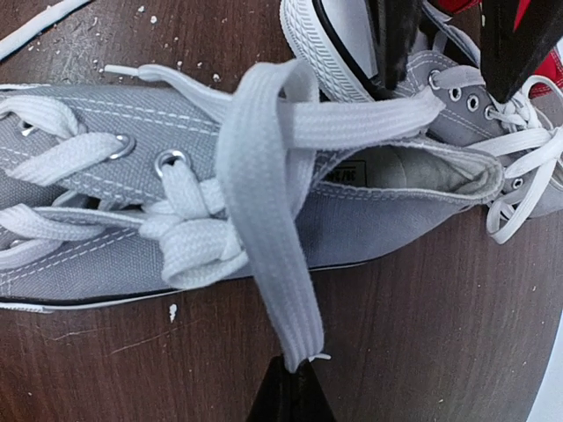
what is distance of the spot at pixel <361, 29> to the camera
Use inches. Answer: 4.2
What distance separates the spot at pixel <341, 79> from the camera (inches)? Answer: 4.8
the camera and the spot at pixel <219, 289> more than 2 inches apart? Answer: Yep.
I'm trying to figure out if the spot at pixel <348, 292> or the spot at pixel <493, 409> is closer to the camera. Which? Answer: spot at pixel <348, 292>
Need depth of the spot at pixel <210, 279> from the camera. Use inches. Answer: 2.6
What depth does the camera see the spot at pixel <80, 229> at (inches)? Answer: 2.7
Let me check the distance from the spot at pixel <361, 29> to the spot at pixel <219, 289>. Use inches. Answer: 5.2
